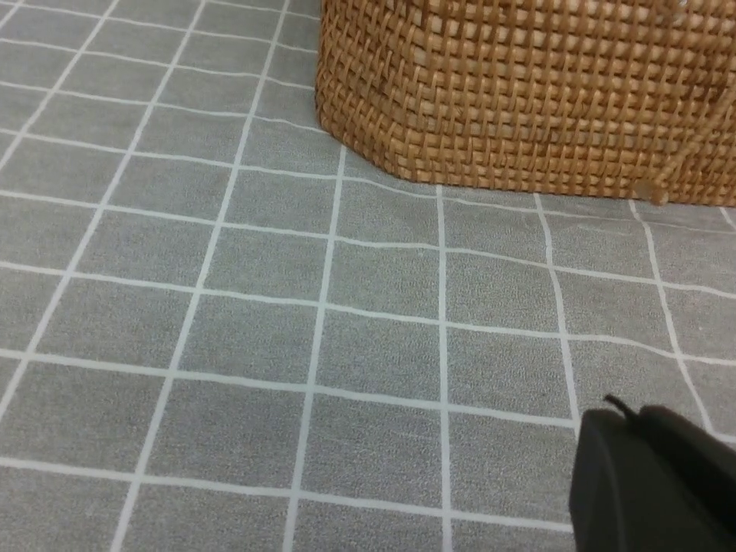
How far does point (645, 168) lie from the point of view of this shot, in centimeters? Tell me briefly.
The distance from the camera to point (645, 168) is 33.1 cm.
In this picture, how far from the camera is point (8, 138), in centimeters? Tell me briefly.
The estimated depth of point (8, 138) from the camera is 31.2 cm.
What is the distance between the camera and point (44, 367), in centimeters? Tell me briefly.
The distance from the camera to point (44, 367) is 23.3 cm.
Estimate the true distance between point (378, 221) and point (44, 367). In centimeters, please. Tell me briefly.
Going straight from point (378, 221) to point (44, 367) covers 14.8 cm.
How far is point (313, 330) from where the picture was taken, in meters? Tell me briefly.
From where the picture was taken, point (313, 330) is about 0.260 m away.
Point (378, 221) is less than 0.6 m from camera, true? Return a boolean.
true
